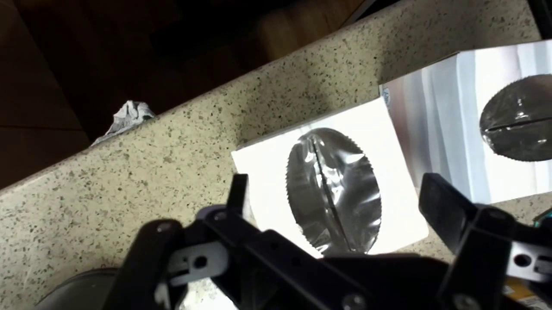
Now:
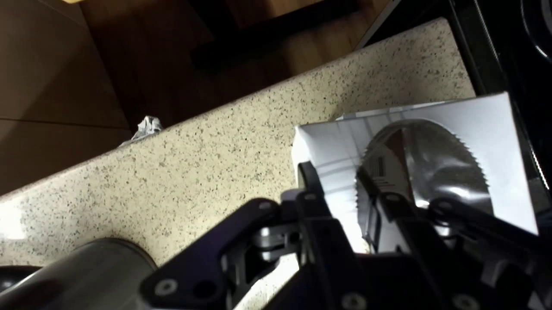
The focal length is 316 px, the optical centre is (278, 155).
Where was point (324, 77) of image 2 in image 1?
[373, 31]
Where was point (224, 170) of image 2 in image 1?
hidden
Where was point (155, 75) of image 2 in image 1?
[109, 66]
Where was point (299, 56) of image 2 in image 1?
[275, 39]
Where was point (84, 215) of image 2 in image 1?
[58, 241]
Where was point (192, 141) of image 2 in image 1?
[207, 124]
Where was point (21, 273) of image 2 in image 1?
out of view
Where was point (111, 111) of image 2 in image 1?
[59, 110]
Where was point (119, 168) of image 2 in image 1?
[106, 170]
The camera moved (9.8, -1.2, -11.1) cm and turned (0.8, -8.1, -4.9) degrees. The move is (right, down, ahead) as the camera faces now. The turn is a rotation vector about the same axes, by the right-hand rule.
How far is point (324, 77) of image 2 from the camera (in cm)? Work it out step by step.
Same point in image 1: (373, 31)
Lens distortion: small
Without the rotation = (373, 31) rotated by (-0.8, 8.1, 4.9) degrees = (434, 40)
Parallax in x = 434 - 324 = 110 px
Pixels from centre = 434 - 278 = 156 px
Depth = (focal length * move right - pixels from centre * move ahead) / parallax = (316 * 9.8 - 156 * (-11.1)) / 110 = (3096.8 - (-1731.6)) / 110 = 4828.4 / 110 = 43.9 cm
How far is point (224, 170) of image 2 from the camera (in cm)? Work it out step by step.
Same point in image 1: hidden, so can't triangulate
Estimated depth ~ 45.0 cm
